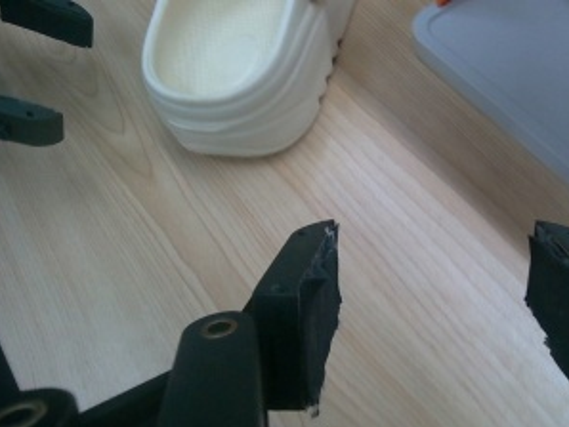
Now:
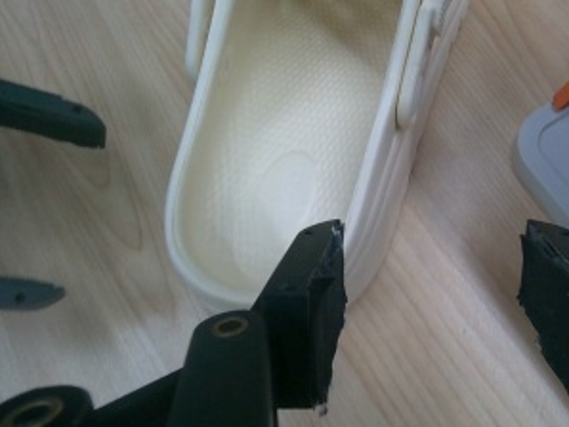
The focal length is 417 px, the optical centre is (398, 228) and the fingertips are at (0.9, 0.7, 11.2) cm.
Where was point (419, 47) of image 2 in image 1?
out of view
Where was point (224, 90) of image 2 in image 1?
out of view
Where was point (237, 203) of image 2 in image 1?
[197, 59]
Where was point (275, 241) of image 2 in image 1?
[226, 84]
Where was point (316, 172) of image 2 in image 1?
[256, 44]
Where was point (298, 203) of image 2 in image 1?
[244, 62]
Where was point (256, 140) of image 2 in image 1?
[212, 30]
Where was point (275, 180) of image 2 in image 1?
[226, 48]
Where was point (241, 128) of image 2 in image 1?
[200, 22]
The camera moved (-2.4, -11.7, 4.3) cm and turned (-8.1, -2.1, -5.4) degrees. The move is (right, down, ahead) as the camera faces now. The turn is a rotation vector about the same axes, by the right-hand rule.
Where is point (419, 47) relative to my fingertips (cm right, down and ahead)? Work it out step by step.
Match in image 1: out of view, so can't triangulate
Estimated depth ≈ 14.0 cm
Right of the camera = (x − centre x) × depth ÷ focal length = (419 − 398) × 14.0 ÷ 417 = 0.7 cm
Down from the camera = (y − centre y) × depth ÷ focal length = (47 − 228) × 14.0 ÷ 417 = -6.1 cm
Offset = (right, down, depth) − fingertips = (0.7, -6.1, 14.0) − (0.9, 0.7, 11.2) = (-0.2, -6.8, 2.8) cm
Is that point where the fingertips would close? no
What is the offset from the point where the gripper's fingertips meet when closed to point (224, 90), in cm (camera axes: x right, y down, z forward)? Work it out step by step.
Match in image 1: out of view, so can't triangulate
Estimated depth ≈ 16.5 cm
Right of the camera = (x − centre x) × depth ÷ focal length = (224 − 398) × 16.5 ÷ 417 = -6.9 cm
Down from the camera = (y − centre y) × depth ÷ focal length = (90 − 228) × 16.5 ÷ 417 = -5.5 cm
Offset = (right, down, depth) − fingertips = (-6.9, -5.5, 16.5) − (0.9, 0.7, 11.2) = (-7.8, -6.2, 5.3) cm
Is that point where the fingertips would close? no
